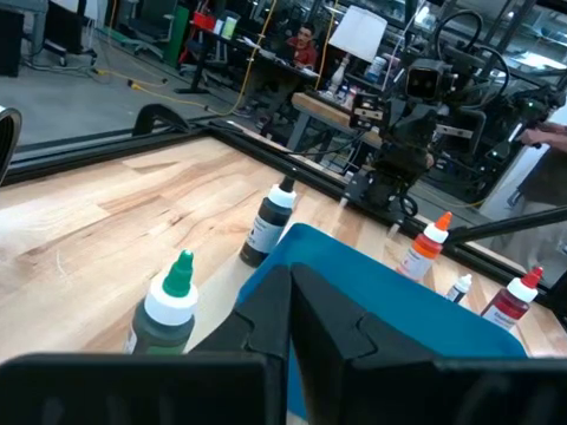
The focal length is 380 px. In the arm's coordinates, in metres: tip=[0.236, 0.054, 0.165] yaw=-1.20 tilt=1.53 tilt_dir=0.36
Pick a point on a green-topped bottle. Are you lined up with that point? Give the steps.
Green-topped bottle: pixel (170, 309)
Spot straight below the gripper: below the image
Offset right in the image ≈ -0.027 m
Offset up in the image ≈ 0.074 m
Image right, in the arm's axes = (cos(yaw), sin(yaw)) = (cos(-1.20), sin(-1.20)) = (0.362, -0.932)
Image up, in the arm's axes = (-sin(yaw), cos(yaw)) = (0.932, 0.362)
Move = offset right × image right + offset up × image up = -0.027 × (0.362, -0.932) + 0.074 × (0.932, 0.362) = (0.059, 0.052) m
Target = tip + move = (0.236, 0.054) + (0.059, 0.052) = (0.295, 0.106) m
Length of the move = √(0.059² + 0.052²) = 0.079 m
Lined up (within 0.02 m)? 0.079 ≥ 0.02, so no
